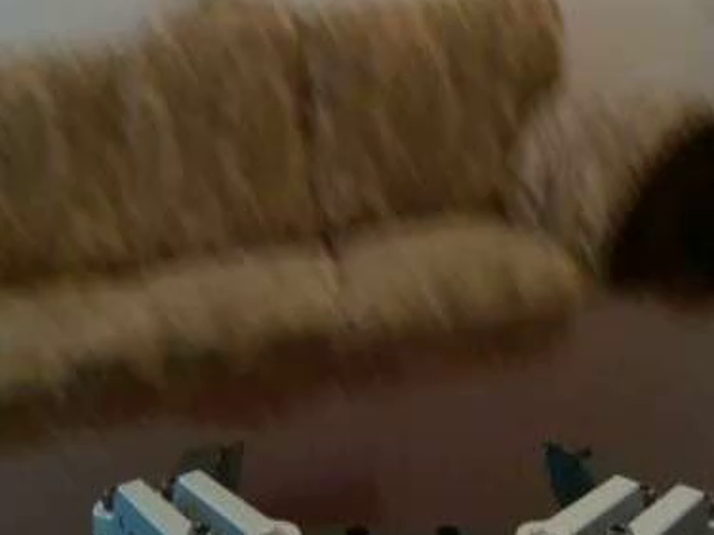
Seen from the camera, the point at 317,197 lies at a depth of 170 centimeters.
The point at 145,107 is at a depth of 168 centimeters.
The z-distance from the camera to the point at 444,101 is 170 centimeters.
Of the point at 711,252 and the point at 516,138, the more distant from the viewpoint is the point at 516,138.
